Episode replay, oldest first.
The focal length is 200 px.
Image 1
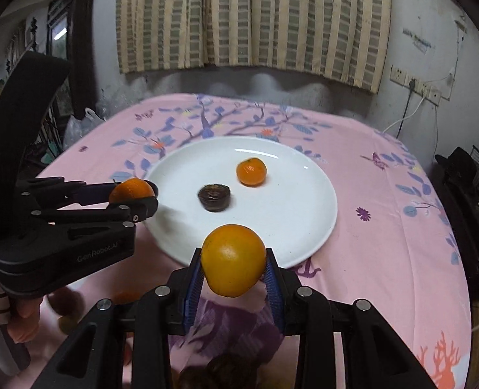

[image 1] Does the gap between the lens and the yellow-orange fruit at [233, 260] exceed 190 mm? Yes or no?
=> no
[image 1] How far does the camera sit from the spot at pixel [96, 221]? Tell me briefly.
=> About 92 mm.
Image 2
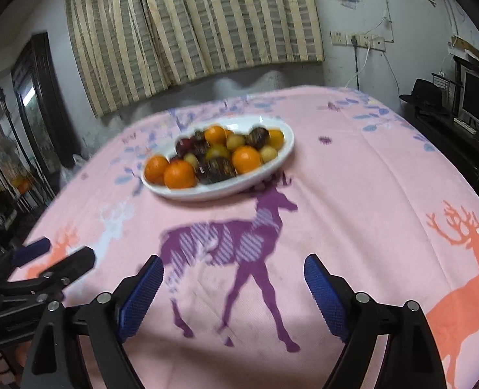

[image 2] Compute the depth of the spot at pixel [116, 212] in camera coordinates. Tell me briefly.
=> 289 mm from the camera.
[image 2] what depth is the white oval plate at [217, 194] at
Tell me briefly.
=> 232 mm.
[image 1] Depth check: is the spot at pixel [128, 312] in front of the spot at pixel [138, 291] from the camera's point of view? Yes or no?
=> yes
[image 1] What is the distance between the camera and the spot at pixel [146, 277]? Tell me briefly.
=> About 185 mm from the camera.
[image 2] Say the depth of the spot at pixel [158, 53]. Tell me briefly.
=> Maybe 743 mm.
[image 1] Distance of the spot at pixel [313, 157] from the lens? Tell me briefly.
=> About 361 mm.
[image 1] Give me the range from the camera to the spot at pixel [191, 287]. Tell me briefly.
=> Around 78 mm.
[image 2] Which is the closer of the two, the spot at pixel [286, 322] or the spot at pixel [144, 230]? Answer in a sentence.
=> I'd say the spot at pixel [286, 322].
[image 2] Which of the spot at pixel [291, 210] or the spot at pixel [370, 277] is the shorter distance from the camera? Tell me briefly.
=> the spot at pixel [370, 277]
